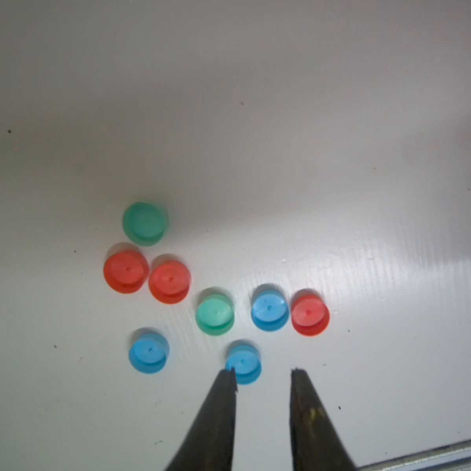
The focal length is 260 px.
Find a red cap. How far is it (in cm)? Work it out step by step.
Location: (126, 267)
Endpoints: (110, 286), (141, 255)
Size in pixels = √((141 - 110)² + (286 - 255)²) = 44 px
Real size ≈ 2.9 cm
Distance = focal length × real size / size in pixels = 260 × 2.9 / 44 = 17.1 cm
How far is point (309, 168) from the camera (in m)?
0.164
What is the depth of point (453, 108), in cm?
15.8
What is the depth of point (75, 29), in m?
0.144
